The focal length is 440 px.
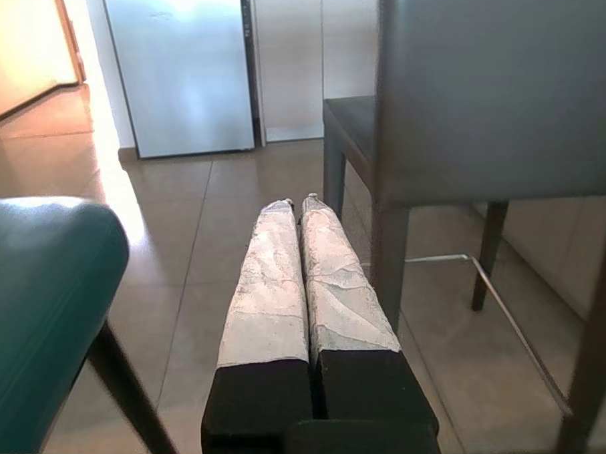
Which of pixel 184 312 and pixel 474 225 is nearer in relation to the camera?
pixel 184 312

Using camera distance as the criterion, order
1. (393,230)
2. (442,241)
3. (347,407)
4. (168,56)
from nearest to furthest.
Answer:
1. (347,407)
2. (393,230)
3. (442,241)
4. (168,56)

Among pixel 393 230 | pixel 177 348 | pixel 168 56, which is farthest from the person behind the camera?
pixel 168 56

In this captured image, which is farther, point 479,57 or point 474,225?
point 474,225

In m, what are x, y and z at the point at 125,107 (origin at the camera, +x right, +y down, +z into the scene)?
(-0.877, -0.592, 2.070)

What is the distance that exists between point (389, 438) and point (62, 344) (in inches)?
11.31

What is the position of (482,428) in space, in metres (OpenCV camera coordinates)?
(0.354, 0.403, 0.894)

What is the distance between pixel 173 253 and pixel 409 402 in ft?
4.92

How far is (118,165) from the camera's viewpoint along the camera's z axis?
2285mm

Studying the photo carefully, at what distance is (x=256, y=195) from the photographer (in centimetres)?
188.1

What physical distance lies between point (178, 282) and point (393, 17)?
1.08m

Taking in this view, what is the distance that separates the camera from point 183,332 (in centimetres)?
114.4

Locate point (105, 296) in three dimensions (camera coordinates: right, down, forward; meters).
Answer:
(-0.169, 0.059, 0.355)

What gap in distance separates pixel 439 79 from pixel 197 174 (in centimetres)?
176.4

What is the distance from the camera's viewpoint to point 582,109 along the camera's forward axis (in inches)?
20.42

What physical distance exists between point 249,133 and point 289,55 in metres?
0.42

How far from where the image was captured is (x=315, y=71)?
2.17m

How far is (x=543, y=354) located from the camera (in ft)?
3.47

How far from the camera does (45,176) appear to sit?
86.33 inches

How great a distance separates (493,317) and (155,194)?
4.729 feet

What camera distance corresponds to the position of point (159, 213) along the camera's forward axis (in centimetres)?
176.9

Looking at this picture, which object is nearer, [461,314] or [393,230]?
[393,230]

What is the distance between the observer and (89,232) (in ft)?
1.21
